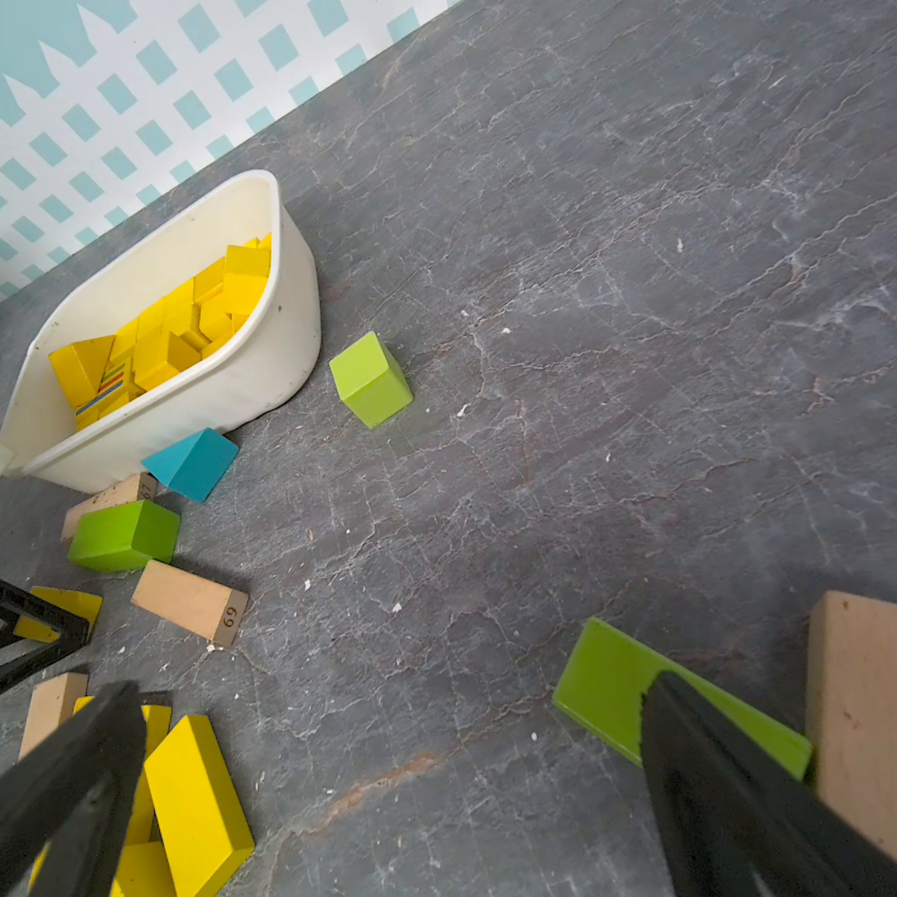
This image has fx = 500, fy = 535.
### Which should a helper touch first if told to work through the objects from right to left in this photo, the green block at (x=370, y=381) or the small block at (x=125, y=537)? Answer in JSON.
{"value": "the green block"}

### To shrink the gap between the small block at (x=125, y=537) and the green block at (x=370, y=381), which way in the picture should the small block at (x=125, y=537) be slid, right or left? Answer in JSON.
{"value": "right"}

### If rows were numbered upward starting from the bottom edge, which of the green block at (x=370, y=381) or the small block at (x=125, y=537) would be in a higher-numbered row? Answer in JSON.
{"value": "the green block"}

